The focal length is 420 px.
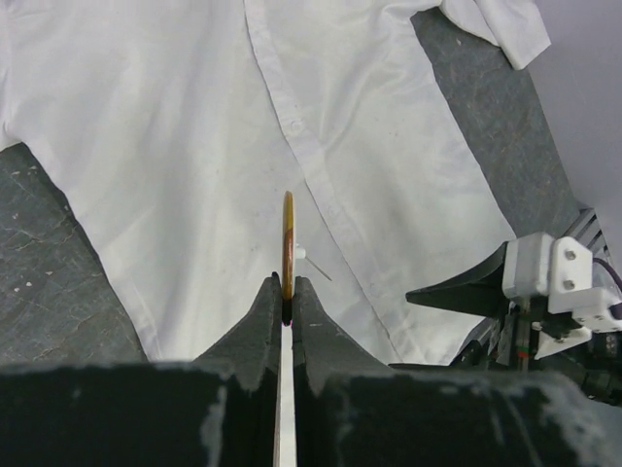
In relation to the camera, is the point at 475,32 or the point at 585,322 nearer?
the point at 585,322

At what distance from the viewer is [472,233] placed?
52.6 cm

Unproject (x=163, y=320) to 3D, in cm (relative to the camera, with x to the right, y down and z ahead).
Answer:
(-10.8, 6.3, 30.2)

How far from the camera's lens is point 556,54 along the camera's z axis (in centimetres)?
65.3

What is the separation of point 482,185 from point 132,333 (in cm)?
44.9

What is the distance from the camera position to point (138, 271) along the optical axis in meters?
0.30

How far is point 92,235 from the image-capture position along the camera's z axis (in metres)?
0.28

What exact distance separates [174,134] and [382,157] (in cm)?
22.2

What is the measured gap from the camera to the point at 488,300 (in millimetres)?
355

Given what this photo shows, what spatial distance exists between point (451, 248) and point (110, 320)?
0.38 metres

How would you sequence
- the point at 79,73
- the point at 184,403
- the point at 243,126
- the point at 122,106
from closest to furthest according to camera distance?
the point at 184,403 → the point at 79,73 → the point at 122,106 → the point at 243,126

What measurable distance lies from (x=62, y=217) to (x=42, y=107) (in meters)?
0.07

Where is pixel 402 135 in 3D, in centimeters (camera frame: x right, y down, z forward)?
(10.2, -10.9, 47.3)

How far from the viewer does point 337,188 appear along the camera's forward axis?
0.41m

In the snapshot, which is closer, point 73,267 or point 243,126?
point 73,267

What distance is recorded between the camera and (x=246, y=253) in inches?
13.89

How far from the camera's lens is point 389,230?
1.467 ft
